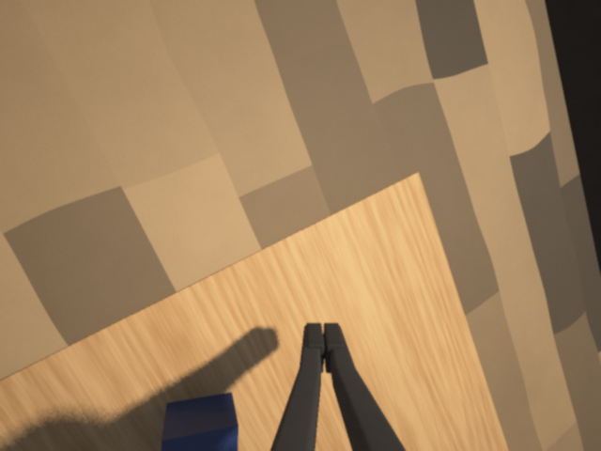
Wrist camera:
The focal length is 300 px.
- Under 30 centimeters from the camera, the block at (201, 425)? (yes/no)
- yes
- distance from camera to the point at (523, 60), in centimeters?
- It's 20.1 centimeters away.
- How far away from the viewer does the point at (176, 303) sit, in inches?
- Looks like 5.4 inches.
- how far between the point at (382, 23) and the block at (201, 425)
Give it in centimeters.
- My estimate is 21.7 centimeters.
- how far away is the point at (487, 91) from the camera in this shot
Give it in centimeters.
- Approximately 19.2 centimeters.
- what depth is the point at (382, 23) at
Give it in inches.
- Looks like 6.4 inches.
